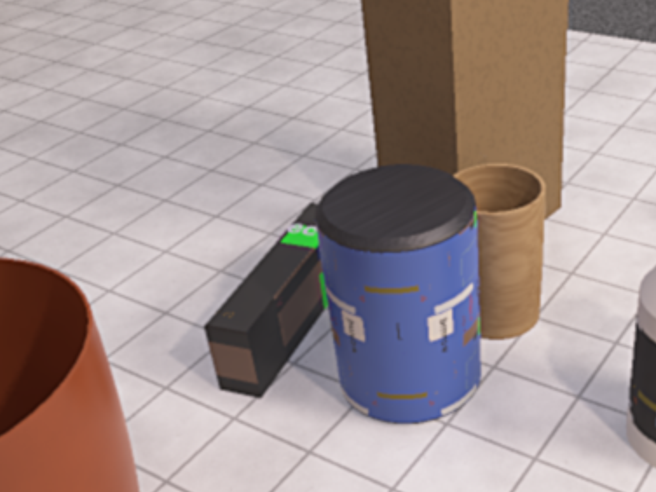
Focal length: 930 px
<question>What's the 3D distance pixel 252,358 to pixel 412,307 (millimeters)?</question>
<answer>100</answer>
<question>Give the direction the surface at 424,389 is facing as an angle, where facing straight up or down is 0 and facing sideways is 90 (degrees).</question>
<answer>90</answer>
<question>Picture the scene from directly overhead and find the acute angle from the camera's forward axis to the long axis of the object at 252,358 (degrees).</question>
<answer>29</answer>
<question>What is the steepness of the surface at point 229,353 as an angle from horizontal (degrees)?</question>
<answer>90</answer>
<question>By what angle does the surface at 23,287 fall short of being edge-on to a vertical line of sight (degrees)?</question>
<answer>0</answer>
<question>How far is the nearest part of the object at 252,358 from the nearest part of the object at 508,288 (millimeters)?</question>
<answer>71</answer>
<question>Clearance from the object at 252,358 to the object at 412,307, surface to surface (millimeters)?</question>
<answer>33</answer>
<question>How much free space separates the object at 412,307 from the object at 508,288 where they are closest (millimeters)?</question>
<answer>10</answer>
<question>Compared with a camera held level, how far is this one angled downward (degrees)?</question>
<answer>33</answer>
